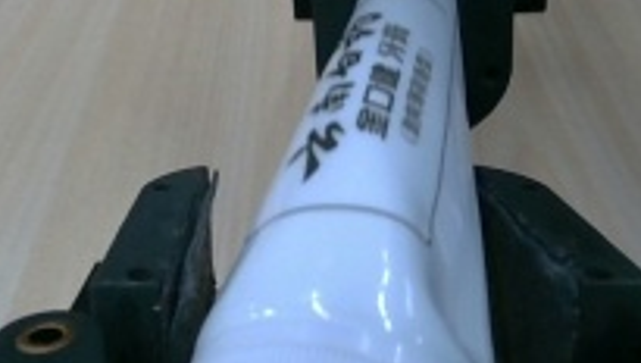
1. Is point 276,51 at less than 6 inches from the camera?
no
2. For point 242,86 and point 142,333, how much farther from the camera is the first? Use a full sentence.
How much farther point 242,86 is than point 142,333 from the camera: 6 inches.
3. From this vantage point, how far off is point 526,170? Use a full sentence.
Measured from the camera, point 526,170 is 7 inches away.
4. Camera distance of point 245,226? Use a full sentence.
In this image, the depth of point 245,226 is roughly 7 inches.
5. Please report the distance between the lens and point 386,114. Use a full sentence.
The range from the camera to point 386,114 is 3 inches.
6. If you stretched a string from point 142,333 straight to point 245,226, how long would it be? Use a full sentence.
The distance of point 142,333 from point 245,226 is about 4 inches.
